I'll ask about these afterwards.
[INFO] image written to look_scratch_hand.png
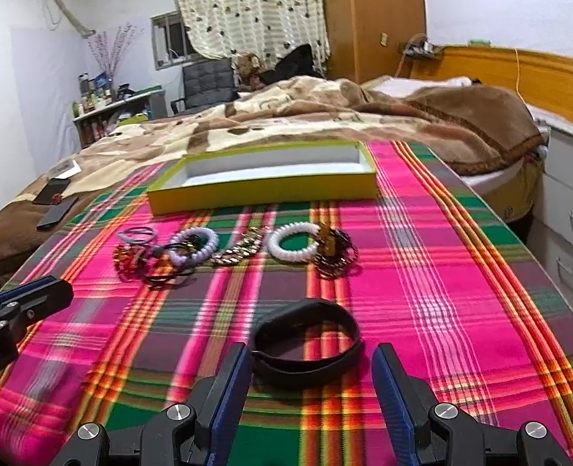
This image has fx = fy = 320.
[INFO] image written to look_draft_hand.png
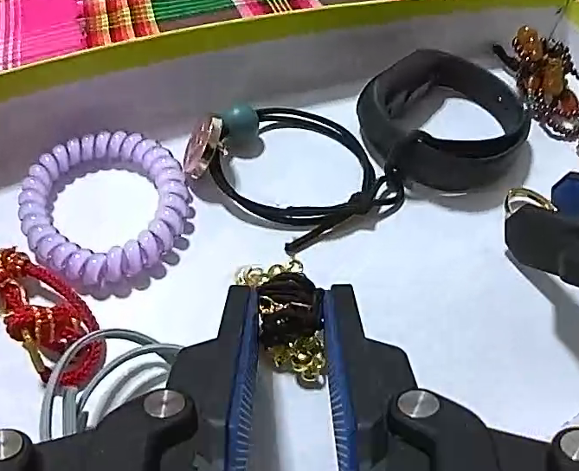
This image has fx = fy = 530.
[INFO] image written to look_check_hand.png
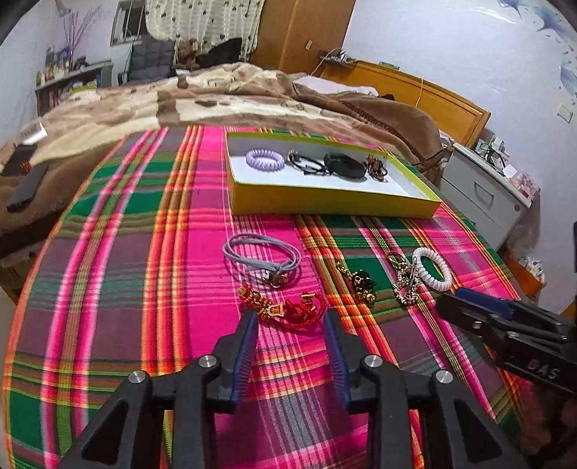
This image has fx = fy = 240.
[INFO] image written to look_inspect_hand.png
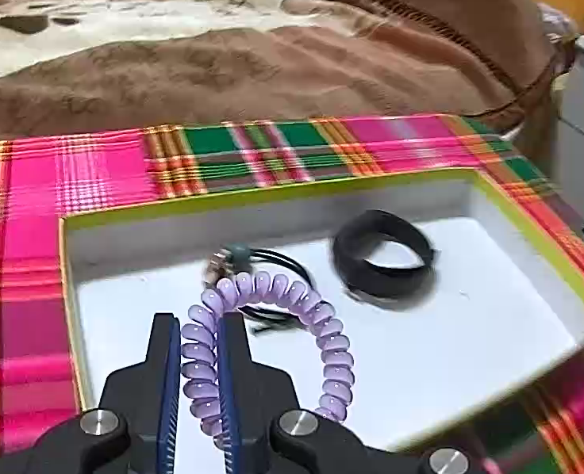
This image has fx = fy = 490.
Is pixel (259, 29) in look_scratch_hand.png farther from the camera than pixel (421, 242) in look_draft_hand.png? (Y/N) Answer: Y
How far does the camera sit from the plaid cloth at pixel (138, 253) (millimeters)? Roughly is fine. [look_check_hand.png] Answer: 160
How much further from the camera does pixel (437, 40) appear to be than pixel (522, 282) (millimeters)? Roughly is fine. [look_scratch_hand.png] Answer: 1468
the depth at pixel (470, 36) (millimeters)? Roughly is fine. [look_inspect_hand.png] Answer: 804
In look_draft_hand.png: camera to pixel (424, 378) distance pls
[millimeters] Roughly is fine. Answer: 133
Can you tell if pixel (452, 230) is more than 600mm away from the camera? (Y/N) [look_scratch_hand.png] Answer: N
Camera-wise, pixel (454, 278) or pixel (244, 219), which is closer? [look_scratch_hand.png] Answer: pixel (454, 278)
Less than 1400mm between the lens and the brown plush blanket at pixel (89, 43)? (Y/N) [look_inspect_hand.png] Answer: Y
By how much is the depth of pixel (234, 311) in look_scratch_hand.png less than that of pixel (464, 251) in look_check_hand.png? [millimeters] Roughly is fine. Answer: 55
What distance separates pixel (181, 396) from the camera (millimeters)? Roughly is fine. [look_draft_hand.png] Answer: 82
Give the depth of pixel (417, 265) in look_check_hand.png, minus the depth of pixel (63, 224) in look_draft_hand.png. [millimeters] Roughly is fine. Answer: 65
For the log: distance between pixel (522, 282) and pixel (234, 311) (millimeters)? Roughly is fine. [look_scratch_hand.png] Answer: 228
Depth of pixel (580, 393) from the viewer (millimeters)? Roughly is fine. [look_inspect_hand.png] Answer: 240
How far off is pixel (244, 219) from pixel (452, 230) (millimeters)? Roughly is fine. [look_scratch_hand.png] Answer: 215
